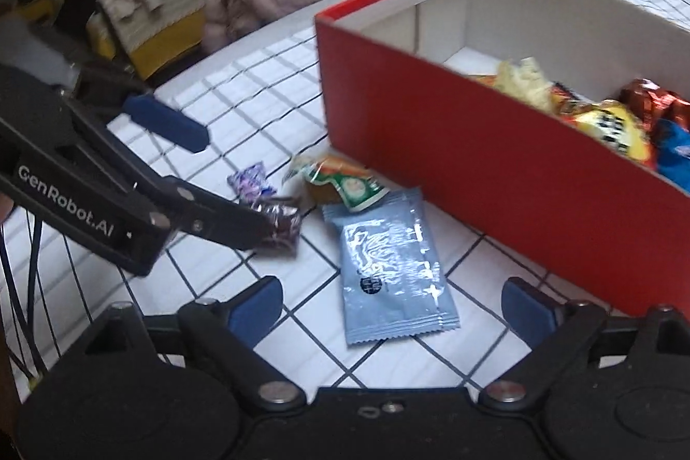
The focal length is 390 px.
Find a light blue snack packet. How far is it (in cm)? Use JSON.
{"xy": [397, 292], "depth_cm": 20.1}
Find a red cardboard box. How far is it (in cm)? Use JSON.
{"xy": [602, 220], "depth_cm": 16.6}
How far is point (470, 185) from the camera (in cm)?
21.8
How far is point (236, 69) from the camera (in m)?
0.369
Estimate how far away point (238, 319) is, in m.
0.095
